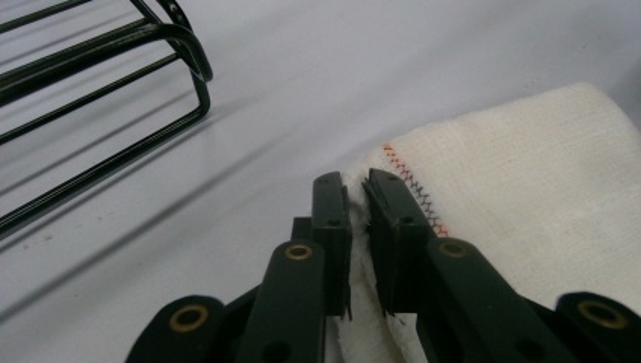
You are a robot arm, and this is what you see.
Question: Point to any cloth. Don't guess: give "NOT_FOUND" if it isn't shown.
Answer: (529, 165)

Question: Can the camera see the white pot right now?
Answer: No

